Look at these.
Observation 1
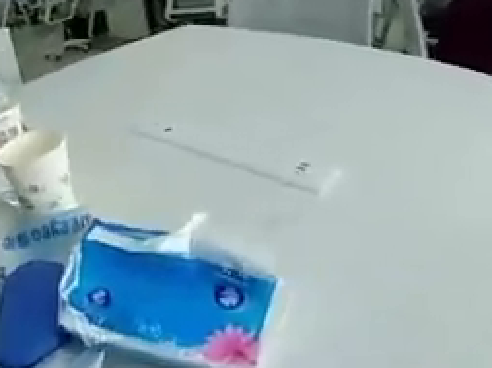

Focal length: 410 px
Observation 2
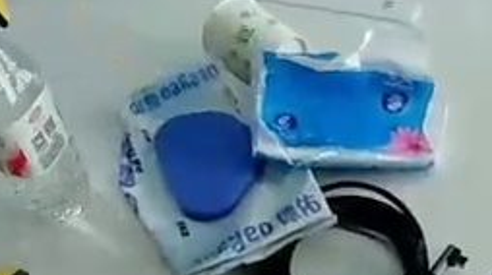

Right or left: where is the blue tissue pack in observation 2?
right

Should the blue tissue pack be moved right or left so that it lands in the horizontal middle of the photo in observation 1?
right

